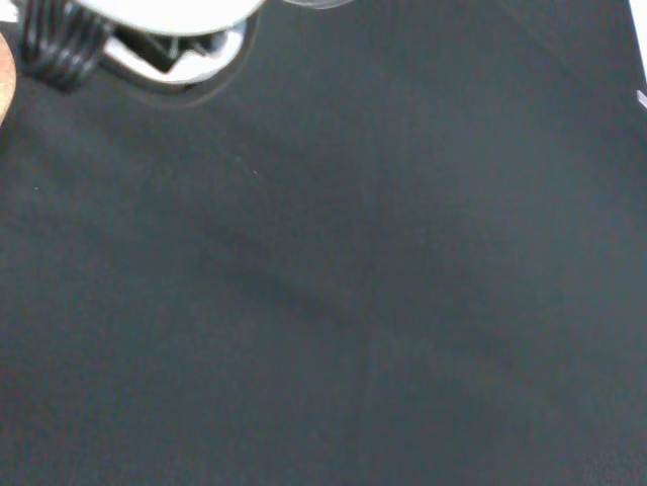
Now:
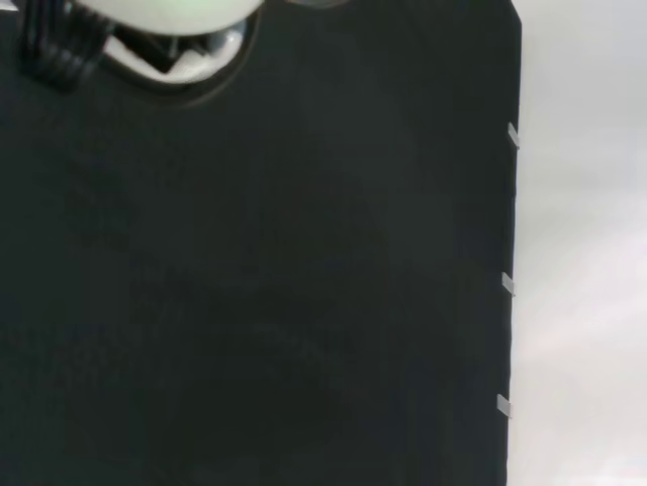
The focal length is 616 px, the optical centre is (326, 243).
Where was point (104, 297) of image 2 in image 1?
[226, 332]
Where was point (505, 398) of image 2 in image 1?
out of view
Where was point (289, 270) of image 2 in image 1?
[414, 281]
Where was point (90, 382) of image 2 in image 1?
[226, 419]
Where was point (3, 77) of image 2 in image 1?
[97, 140]
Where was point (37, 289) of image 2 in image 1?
[160, 332]
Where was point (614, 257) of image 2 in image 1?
out of view
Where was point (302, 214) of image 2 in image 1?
[417, 221]
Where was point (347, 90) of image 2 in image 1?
[441, 90]
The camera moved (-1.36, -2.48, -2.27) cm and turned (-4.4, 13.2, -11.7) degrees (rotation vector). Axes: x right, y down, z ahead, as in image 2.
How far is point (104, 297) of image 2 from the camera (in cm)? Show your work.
In image 1: (226, 332)
Lens distortion: small
Without the rotation = (226, 332) rotated by (4.4, -13.2, 11.7) degrees = (61, 250)
Parallax in y = 250 - 297 = -47 px
Pixels from centre = 250 - 243 = 7 px
Depth = (focal length * move down - pixels from centre * move ahead) / parallax = (616 * (-2.48) - 7 * (-2.27)) / (-47) = (-1527.68 - (-15.89)) / (-47) = -1511.79 / (-47) = 32.2 cm
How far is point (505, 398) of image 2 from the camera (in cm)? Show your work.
In image 1: out of view, so can't triangulate
Depth ≈ 78.2 cm
